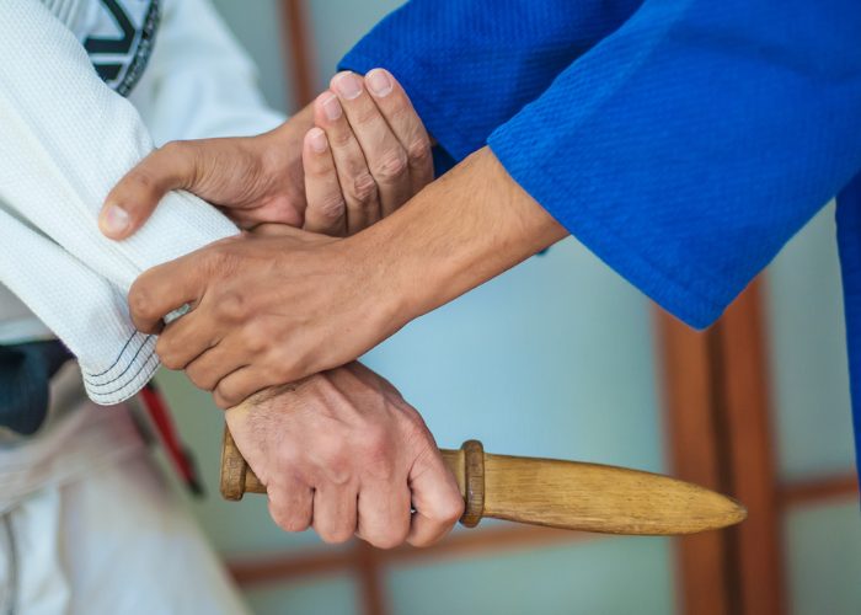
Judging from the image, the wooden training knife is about 285 mm long.
